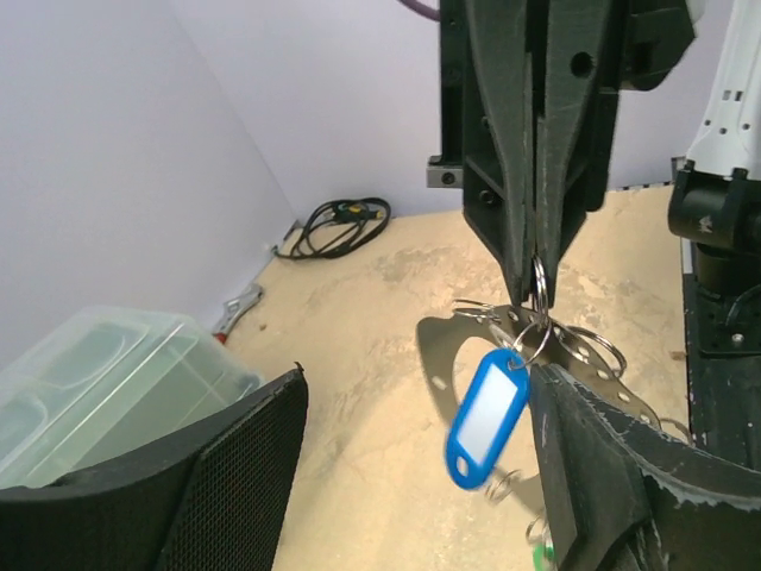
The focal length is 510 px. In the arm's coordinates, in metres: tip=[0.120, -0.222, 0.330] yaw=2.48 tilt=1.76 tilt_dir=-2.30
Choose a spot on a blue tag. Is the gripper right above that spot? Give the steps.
Blue tag: at (486, 416)
Spot straight below the gripper: below the image
Gap right in the image ≈ 0.011 m
Gap up in the image ≈ 0.002 m
Image right, in the arm's axes = (cos(yaw), sin(yaw)) = (cos(2.48), sin(2.48)) = (-0.789, 0.614)
Image up, in the arm's axes = (-sin(yaw), cos(yaw)) = (-0.614, -0.789)
Move = gap right · image right + gap up · image up = 0.011 · (-0.789, 0.614) + 0.002 · (-0.614, -0.789) = (-0.010, 0.005) m
Target = tip + move = (0.120, -0.222) + (-0.010, 0.005) = (0.110, -0.217) m
Distance to move = √((-0.010)² + 0.005²) = 0.011 m
Lined up (within 0.02 m)? 0.011 < 0.02, so yes
